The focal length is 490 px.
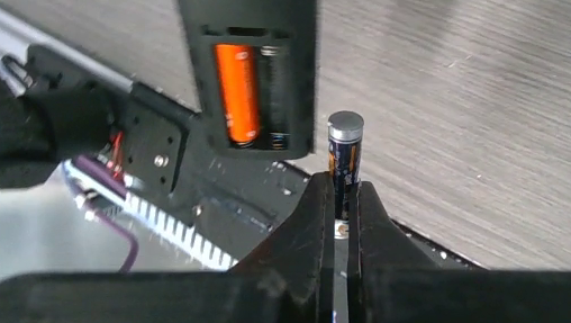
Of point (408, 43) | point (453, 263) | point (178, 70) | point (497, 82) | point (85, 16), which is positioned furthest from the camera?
point (85, 16)

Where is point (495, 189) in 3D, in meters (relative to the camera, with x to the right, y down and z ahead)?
(0.133, 0.018, 0.295)

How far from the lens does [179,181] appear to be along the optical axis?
0.443 metres

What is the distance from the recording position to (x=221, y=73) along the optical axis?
15.1cm

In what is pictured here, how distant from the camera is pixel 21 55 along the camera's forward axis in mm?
517

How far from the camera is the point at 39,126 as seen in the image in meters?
0.398

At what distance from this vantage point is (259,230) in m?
0.408

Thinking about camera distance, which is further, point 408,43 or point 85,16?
point 85,16

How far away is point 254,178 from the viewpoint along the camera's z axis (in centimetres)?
39.8

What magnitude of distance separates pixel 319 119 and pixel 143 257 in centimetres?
24.9

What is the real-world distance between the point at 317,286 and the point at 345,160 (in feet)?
0.201

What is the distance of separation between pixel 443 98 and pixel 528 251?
0.112 meters

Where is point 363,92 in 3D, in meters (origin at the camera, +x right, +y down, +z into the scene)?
(0.054, -0.047, 0.326)

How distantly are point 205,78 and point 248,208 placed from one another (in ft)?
0.869

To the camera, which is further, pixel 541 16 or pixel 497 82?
pixel 497 82

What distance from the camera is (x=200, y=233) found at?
0.446 m

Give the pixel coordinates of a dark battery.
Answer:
[344, 155]

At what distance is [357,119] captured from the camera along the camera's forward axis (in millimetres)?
123

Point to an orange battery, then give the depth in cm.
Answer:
[236,91], 15.4 cm
